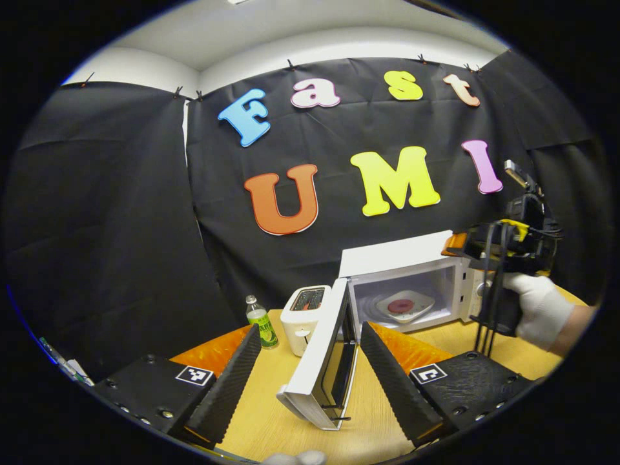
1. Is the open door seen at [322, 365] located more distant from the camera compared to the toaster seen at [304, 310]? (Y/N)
N
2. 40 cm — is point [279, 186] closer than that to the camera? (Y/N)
N
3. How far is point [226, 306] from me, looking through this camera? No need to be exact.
81 cm
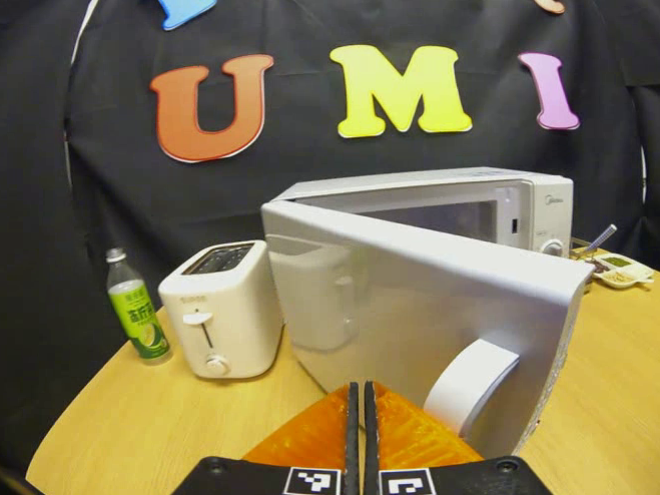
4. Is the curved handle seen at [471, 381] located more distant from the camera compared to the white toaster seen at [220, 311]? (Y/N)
N
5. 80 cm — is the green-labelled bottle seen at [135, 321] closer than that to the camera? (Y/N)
Y
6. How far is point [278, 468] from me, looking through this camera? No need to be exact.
7 cm
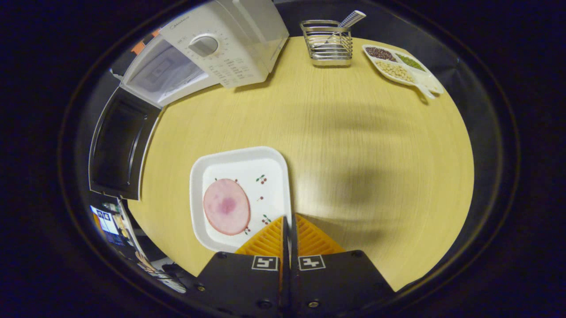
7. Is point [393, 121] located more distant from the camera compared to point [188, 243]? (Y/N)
N
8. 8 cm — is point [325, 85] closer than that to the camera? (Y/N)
N
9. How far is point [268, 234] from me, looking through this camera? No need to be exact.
11 cm
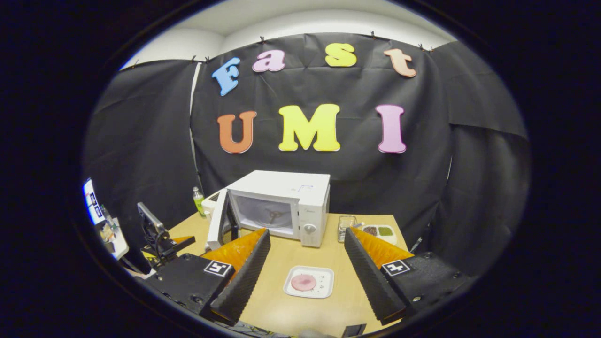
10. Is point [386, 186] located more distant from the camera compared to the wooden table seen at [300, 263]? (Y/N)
Y
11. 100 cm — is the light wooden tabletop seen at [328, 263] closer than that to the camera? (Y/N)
Y
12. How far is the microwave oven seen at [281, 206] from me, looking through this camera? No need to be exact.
63 cm
